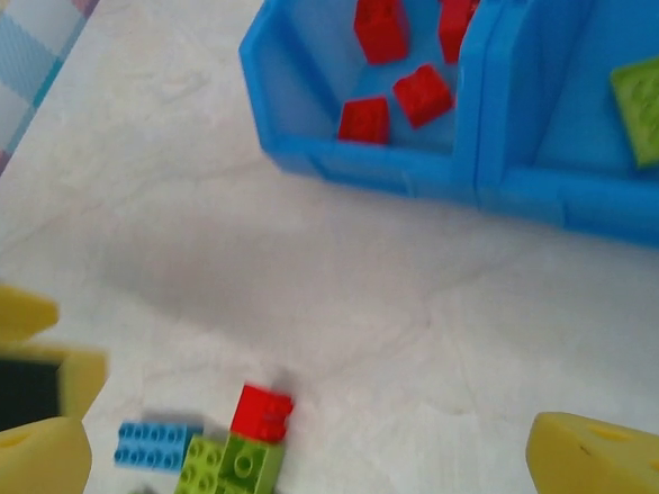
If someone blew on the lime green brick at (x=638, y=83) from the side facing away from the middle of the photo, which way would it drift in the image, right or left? Left.
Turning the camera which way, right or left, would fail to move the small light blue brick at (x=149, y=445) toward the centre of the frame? Right.
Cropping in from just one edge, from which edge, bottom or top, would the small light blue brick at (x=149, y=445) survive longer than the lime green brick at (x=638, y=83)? Top.
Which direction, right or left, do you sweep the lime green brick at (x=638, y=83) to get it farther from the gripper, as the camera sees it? Right.
